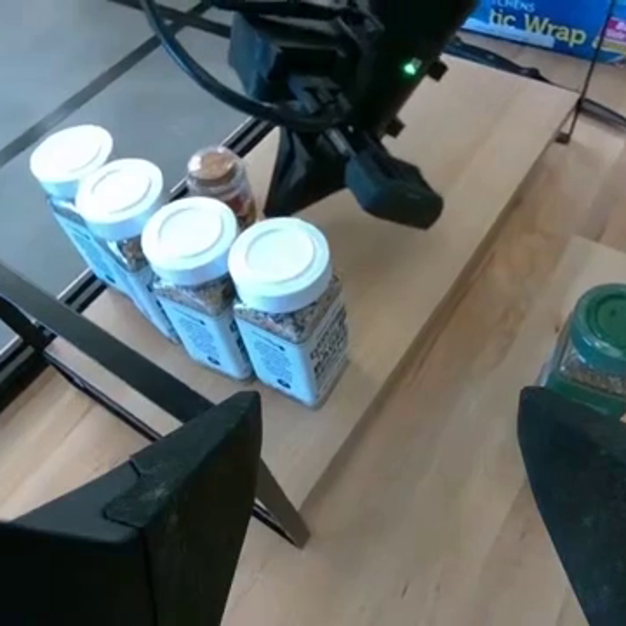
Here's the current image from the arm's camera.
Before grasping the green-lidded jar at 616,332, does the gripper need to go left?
no
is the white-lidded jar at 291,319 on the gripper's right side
no
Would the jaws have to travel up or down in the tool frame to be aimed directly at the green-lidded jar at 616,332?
Move down.
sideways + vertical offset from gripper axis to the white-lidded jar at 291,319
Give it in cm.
Move the gripper 2.9 centimeters to the left and 3.0 centimeters down.
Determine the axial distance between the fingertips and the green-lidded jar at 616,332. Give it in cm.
14.6 centimeters more.
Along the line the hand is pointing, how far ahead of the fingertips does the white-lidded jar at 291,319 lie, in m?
Approx. 0.136 meters.
